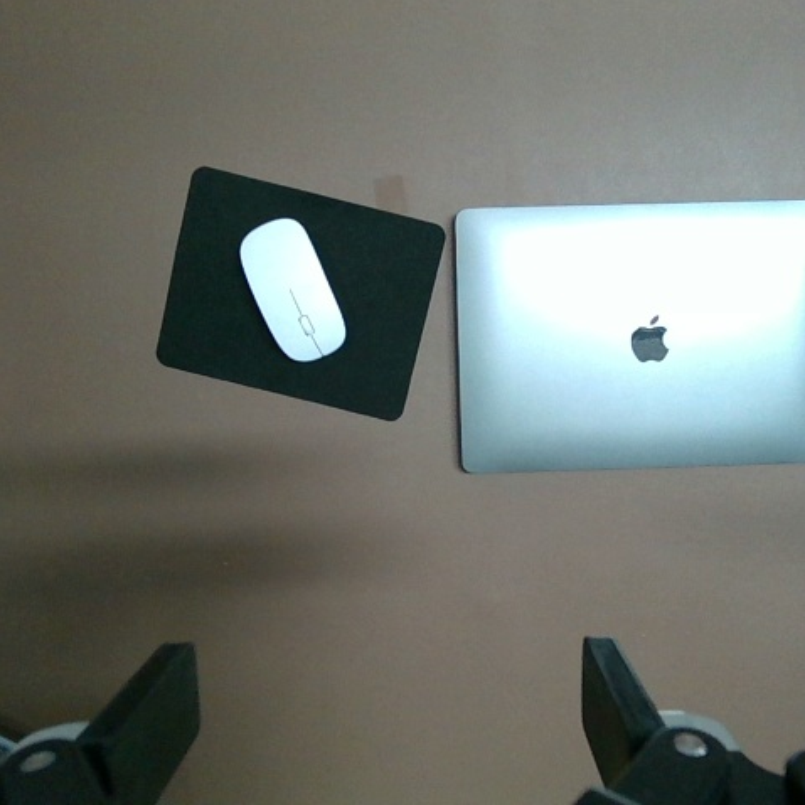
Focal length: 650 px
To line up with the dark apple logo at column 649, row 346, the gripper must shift right.
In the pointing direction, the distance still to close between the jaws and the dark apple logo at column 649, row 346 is 37 cm.
